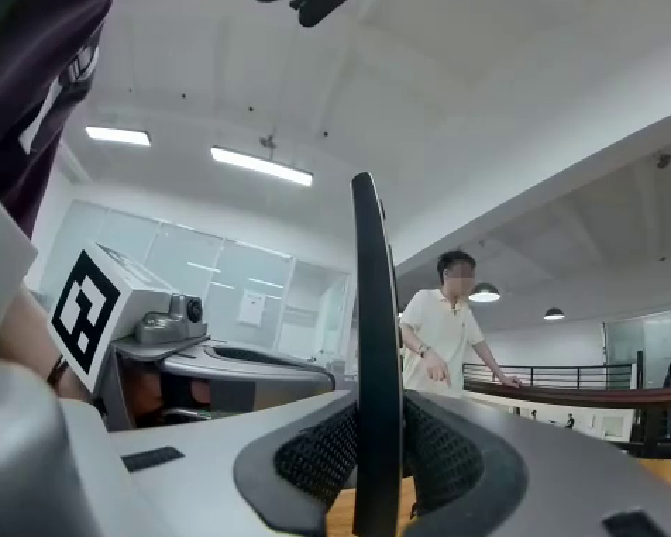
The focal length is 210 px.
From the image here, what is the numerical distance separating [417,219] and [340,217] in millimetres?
1914

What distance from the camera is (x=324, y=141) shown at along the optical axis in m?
2.860

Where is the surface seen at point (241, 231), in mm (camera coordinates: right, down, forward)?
(-1497, -585, 3386)

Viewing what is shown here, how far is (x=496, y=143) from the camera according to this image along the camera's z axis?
1.350 meters

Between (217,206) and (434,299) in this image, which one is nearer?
(434,299)

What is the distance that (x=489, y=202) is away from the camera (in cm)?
130.1

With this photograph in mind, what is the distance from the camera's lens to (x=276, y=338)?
10.145 feet

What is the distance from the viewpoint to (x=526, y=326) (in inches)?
178.42

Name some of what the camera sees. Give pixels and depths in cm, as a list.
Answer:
- remote control [377,375]: 8.6 cm

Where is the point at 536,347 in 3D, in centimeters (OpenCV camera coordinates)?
(550.0, 217.9, 405.7)

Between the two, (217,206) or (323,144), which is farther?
(217,206)

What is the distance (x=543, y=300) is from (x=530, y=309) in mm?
466

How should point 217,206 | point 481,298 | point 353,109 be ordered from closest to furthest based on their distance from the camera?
point 353,109 < point 481,298 < point 217,206

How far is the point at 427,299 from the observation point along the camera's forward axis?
3.748 feet

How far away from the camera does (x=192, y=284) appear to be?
9.822 ft

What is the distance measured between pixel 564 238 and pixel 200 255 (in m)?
6.382

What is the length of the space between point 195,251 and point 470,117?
13.138ft

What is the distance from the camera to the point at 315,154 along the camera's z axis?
3.068 m
